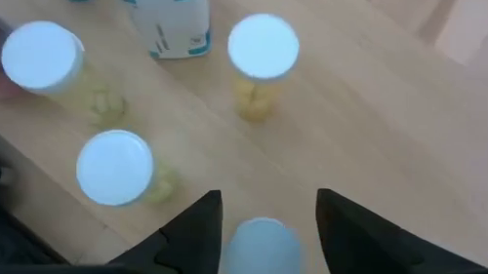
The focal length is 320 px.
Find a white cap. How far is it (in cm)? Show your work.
Location: (114, 161)
Edge pixels: (76, 167), (152, 167)
Apparent size = 152 − 76 = 76 px
Physical size ≈ 2.6 cm
Distance from the camera = focal length × physical size ÷ apparent size = 320 × 2.6 ÷ 76 = 10.9 cm
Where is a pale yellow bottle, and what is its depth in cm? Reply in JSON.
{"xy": [47, 67], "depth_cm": 11.2}
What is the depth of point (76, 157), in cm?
16.8
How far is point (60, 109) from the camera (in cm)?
17.3
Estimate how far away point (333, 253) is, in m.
0.091
